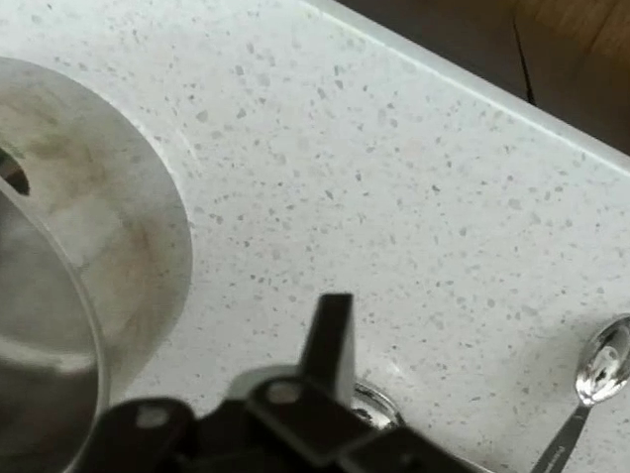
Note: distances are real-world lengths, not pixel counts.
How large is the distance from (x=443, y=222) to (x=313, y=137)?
68mm

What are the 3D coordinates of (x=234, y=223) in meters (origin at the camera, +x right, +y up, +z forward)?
(-0.036, 0.006, 0.340)

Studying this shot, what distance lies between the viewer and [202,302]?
36.0 centimetres

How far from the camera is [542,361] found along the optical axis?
33.3 centimetres

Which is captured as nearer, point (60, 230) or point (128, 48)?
point (60, 230)

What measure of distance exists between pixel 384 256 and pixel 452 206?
39 mm

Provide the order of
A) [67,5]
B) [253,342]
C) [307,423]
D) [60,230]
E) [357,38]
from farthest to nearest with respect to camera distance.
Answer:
[253,342]
[67,5]
[357,38]
[60,230]
[307,423]

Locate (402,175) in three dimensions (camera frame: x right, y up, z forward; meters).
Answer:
(0.038, 0.027, 0.313)

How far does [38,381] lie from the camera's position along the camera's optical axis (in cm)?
36.5

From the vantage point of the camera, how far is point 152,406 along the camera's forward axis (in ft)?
0.36

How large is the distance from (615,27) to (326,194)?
963mm

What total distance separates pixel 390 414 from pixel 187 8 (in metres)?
0.20

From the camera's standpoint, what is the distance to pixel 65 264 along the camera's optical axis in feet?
0.79

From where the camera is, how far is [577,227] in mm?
304

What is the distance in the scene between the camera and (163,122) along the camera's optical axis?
328 millimetres

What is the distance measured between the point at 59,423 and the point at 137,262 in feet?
0.32

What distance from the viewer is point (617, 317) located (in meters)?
0.30

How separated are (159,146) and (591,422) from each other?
0.24 metres

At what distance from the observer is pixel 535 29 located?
3.243 ft

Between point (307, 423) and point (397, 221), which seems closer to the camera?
point (307, 423)

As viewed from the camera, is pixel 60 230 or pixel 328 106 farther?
pixel 328 106

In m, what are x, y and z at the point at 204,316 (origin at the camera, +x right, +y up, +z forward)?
(-0.053, -0.039, 0.363)

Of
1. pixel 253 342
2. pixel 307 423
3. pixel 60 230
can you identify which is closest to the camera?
pixel 307 423
